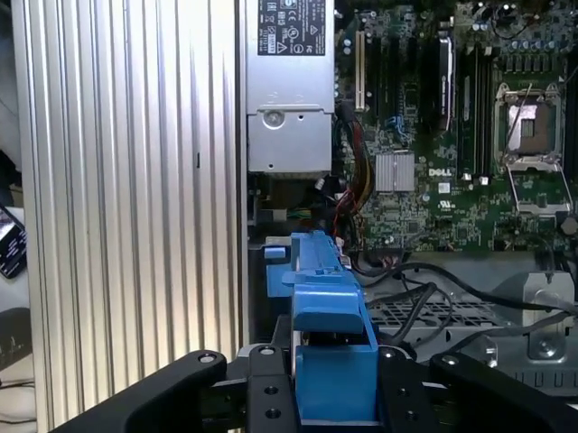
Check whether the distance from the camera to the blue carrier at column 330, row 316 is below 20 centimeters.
yep
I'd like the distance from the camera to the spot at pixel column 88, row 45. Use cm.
41.9 centimeters
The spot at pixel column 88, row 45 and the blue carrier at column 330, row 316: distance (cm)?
46.6 centimeters
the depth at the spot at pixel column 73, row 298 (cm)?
43.4 centimeters
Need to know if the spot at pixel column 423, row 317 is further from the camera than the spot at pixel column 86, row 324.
nope
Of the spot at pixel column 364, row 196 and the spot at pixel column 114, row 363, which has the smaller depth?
the spot at pixel column 364, row 196
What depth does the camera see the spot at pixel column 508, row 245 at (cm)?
41.3 centimeters
